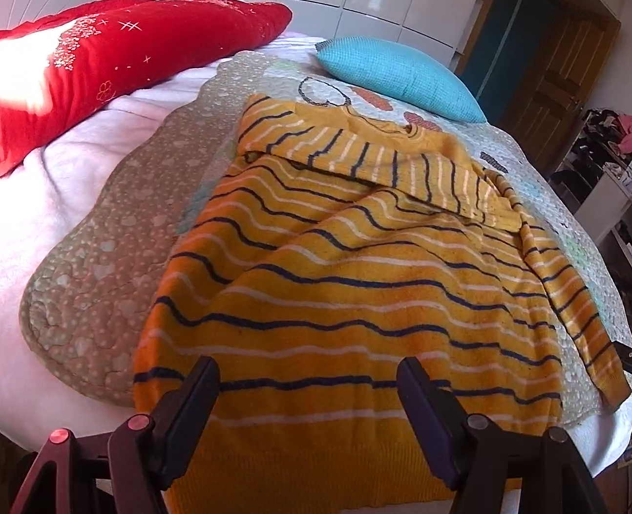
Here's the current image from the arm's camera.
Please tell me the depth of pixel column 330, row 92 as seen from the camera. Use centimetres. 53.4
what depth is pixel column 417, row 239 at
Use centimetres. 25.3
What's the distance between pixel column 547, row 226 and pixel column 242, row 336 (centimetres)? 54.4
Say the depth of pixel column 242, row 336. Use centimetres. 16.4
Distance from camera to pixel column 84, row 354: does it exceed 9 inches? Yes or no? No.
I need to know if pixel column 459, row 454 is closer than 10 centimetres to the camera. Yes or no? Yes.
